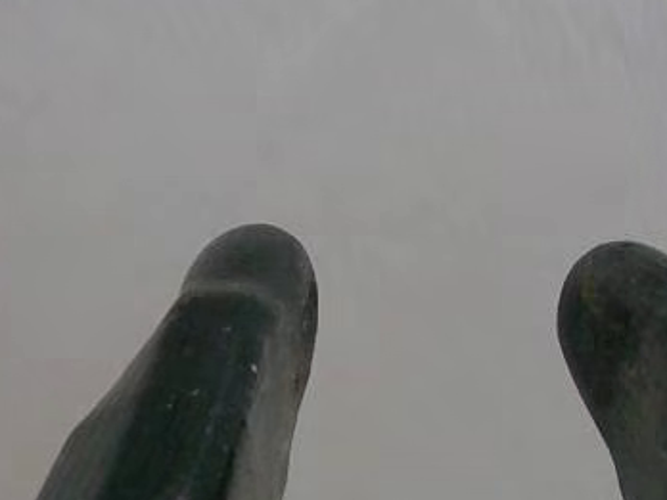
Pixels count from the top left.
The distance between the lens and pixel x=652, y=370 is 7.5cm.
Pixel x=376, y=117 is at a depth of 18.9cm.
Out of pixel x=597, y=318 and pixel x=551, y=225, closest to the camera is pixel x=597, y=318.
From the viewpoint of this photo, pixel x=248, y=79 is 18.1cm away.
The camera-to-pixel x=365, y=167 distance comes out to 19.7cm.
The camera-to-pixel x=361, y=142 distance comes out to 19.3cm.
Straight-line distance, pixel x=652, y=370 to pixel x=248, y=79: 12.8cm.
